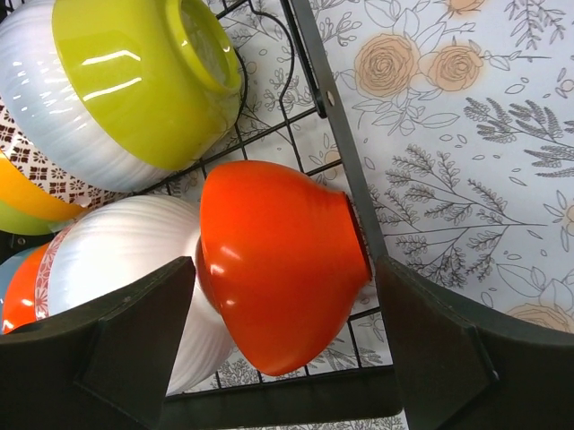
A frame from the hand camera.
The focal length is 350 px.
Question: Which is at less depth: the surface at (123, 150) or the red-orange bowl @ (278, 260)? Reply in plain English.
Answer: The closer one is the red-orange bowl @ (278, 260).

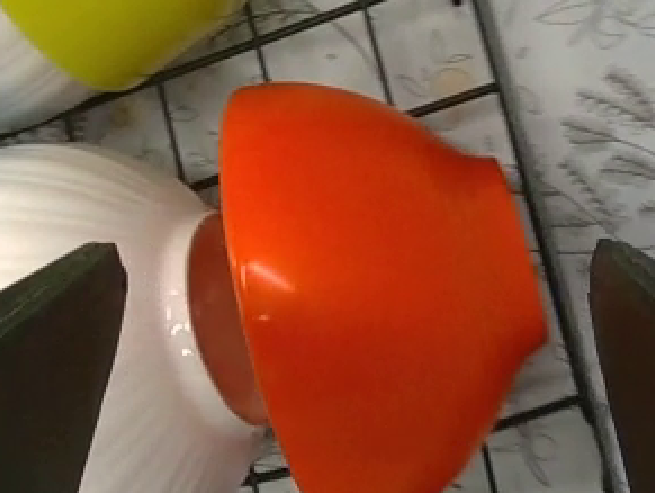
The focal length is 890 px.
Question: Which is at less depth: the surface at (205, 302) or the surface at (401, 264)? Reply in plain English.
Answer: The closer one is the surface at (401, 264).

